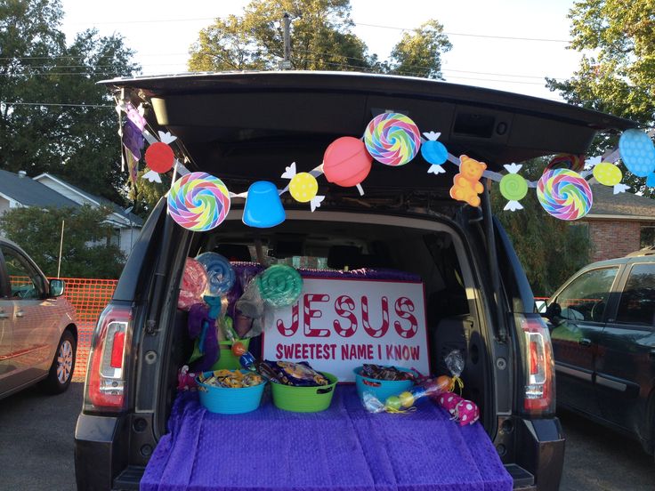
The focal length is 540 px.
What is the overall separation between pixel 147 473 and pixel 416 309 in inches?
72.7

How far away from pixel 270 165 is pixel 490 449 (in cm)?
165

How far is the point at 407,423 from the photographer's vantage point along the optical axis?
2.60m

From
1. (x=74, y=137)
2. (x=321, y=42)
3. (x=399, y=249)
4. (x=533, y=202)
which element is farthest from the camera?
(x=74, y=137)

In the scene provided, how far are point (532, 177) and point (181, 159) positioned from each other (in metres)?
11.9

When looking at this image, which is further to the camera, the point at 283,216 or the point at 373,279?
the point at 373,279

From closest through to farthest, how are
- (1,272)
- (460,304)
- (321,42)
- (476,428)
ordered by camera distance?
(476,428)
(460,304)
(1,272)
(321,42)

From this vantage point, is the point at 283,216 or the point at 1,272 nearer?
the point at 283,216

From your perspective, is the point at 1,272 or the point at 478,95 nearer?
the point at 478,95

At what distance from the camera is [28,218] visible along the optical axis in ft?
51.9

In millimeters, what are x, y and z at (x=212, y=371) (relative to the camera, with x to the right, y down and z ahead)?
(-639, 699, 3004)

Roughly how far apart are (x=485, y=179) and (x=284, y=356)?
1.56 m

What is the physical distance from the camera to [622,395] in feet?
14.4

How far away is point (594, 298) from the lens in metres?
5.20

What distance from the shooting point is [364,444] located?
8.02 feet

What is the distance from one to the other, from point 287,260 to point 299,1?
26.6 meters

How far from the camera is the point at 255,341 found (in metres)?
3.36

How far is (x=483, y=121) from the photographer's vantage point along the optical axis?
2.22 m

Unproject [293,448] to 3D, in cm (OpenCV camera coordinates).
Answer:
(-15, 89, 238)

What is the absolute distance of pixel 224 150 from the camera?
2.45 metres

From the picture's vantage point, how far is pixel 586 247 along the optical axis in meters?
16.6

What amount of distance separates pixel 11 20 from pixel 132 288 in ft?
135

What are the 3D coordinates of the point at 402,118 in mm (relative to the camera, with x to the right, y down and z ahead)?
(284, -479, 2043)
